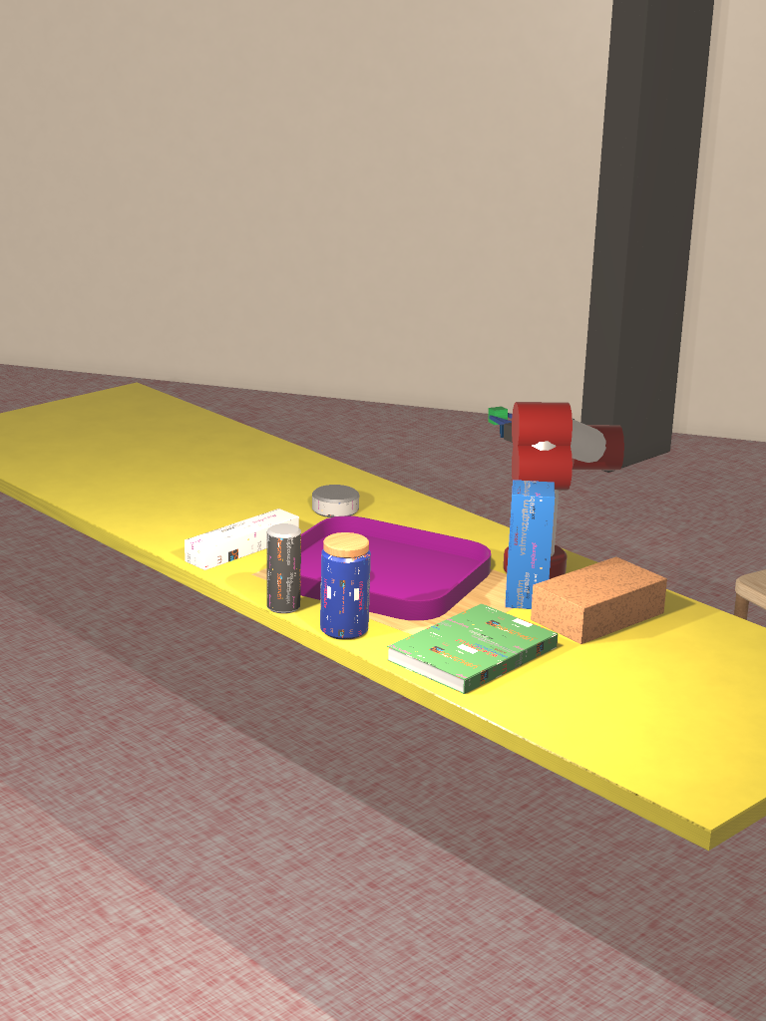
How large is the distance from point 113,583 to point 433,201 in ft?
6.46

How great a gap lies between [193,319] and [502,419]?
3.10 m

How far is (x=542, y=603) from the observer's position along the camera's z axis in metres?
2.62

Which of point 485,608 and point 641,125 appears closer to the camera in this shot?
point 485,608

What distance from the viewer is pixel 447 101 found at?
18.474 feet

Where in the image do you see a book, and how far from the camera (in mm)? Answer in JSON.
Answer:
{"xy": [472, 648], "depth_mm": 2501}

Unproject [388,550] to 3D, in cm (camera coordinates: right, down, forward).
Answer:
(0.9, 6.9, 288.9)

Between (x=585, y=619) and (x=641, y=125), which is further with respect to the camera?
(x=641, y=125)

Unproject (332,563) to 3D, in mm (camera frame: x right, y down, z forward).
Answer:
(-75, 79, 2523)

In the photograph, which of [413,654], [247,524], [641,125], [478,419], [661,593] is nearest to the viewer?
[413,654]

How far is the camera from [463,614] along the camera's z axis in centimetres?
261.0

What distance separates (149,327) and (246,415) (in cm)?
58.2

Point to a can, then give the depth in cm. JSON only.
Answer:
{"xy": [335, 501], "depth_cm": 301.7}

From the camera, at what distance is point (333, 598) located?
2542mm

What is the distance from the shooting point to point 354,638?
2.57 m

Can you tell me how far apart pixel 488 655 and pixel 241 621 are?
192.1 centimetres

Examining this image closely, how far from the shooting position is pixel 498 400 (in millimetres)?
5956

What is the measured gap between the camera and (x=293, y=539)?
2604 mm

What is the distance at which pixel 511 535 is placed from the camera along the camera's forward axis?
2648mm
